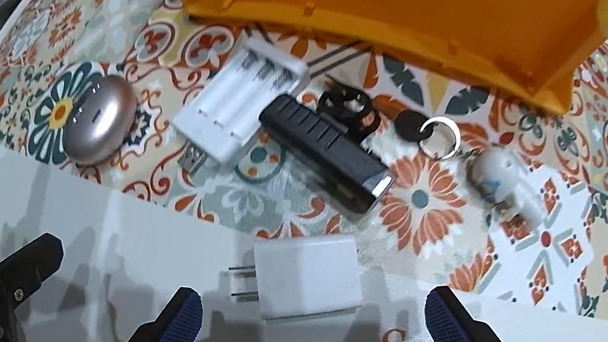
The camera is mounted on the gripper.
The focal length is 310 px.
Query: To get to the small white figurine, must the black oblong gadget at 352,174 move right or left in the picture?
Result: right
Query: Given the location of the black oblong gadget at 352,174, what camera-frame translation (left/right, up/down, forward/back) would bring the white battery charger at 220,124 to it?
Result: 2.8 inches right / 1.3 inches down / 1.2 inches back
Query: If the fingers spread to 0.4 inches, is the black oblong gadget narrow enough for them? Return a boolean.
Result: false
